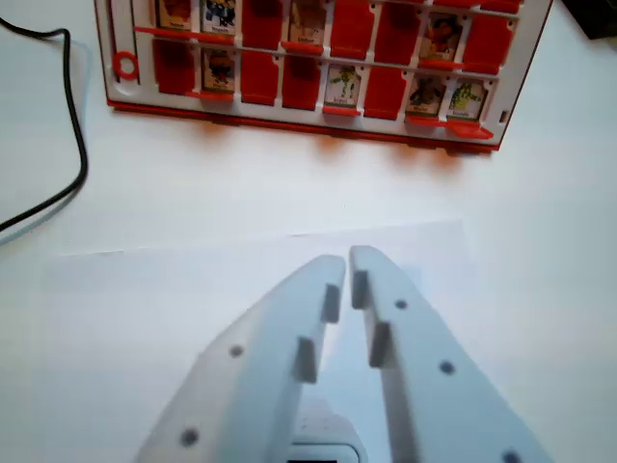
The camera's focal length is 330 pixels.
Question: Which sits further from the lens, the surface at (80, 132) or the surface at (482, 364)?
Answer: the surface at (80, 132)

Question: What's the distance to the surface at (296, 51) from the camera position? No need to be exact.
Answer: 240 millimetres

Question: How far does the camera sit from the surface at (586, 290)? No need to be exact.
Answer: 229 millimetres

